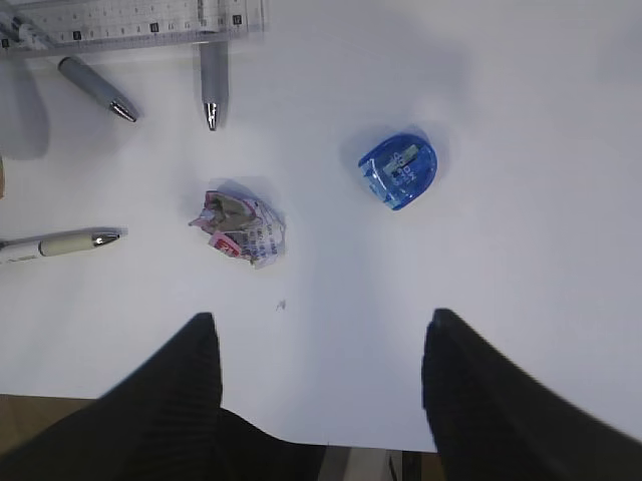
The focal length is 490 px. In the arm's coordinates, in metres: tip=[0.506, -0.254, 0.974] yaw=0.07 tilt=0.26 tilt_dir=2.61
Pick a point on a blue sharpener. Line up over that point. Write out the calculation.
Blue sharpener: pixel (400, 168)
Going straight down, the gripper lands at: (375, 187)
Error right in the picture ≈ 0.014 m
Error up in the picture ≈ 0.011 m
Picture right, in the arm's axes = (cos(yaw), sin(yaw)) = (cos(0.07), sin(0.07)) = (0.998, 0.070)
Picture up, in the arm's axes = (-sin(yaw), cos(yaw)) = (-0.070, 0.998)
Move = error right * picture right + error up * picture up = 0.014 * (0.998, 0.070) + 0.011 * (-0.070, 0.998) = (0.013, 0.012) m
Target = tip + move = (0.506, -0.254) + (0.013, 0.012) = (0.519, -0.242) m
Length of the move = sqrt(0.013^2 + 0.012^2) = 0.018 m
Already lined up (within 0.02 m)? 0.018 < 0.02, so yes
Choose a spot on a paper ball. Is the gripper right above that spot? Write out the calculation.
Paper ball: pixel (239, 226)
Going straight down, the gripper lands at: (375, 187)
Error right in the picture ≈ -0.078 m
Error up in the picture ≈ -0.026 m
Picture right, in the arm's axes = (cos(yaw), sin(yaw)) = (cos(0.07), sin(0.07)) = (0.998, 0.070)
Picture up, in the arm's axes = (-sin(yaw), cos(yaw)) = (-0.070, 0.998)
Move = error right * picture right + error up * picture up = -0.078 * (0.998, 0.070) + (-0.026) * (-0.070, 0.998) = (-0.076, -0.031) m
Target = tip + move = (0.506, -0.254) + (-0.076, -0.031) = (0.430, -0.285) m
Length of the move = sqrt((-0.076)^2 + (-0.031)^2) = 0.082 m
Lined up (within 0.02 m)? 0.082 >= 0.02, so no
